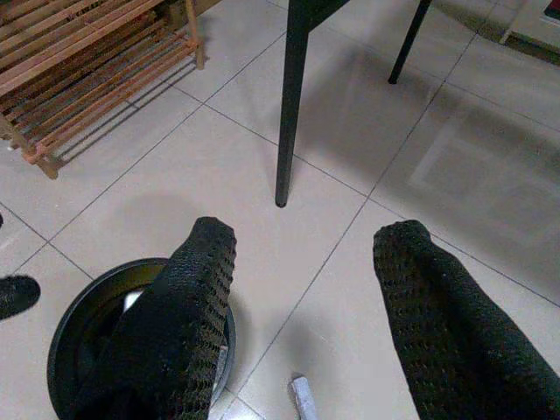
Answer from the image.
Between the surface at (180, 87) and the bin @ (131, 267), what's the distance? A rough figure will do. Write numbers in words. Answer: sixty-three centimetres
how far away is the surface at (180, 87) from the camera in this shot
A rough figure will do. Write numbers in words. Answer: one hundred centimetres
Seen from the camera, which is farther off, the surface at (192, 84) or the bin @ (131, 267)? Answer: the surface at (192, 84)
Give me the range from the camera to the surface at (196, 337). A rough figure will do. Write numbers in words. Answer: six centimetres
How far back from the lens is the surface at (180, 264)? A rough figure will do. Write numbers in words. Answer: seven centimetres
